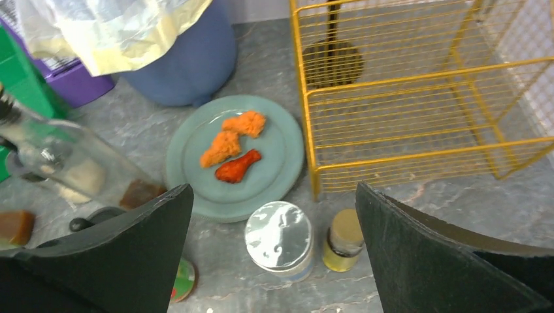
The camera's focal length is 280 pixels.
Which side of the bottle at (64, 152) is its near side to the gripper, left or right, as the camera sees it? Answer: right
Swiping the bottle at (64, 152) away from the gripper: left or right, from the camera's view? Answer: left
